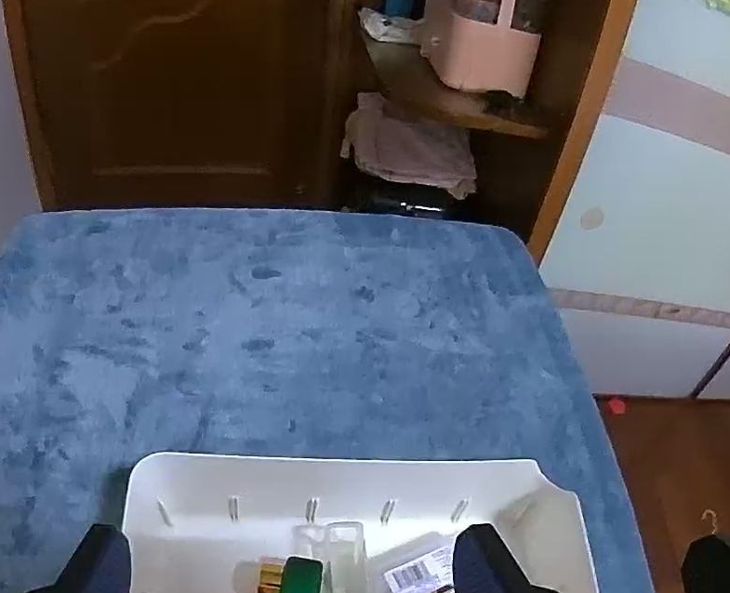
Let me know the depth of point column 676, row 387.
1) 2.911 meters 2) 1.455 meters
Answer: 2
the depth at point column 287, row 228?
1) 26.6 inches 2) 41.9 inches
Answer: 1
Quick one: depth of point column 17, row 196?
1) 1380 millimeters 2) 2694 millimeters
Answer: 1
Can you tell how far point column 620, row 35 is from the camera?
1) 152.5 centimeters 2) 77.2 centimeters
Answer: 2
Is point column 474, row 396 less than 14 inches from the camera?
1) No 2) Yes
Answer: 1
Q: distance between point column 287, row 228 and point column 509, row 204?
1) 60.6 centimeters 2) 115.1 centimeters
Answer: 1
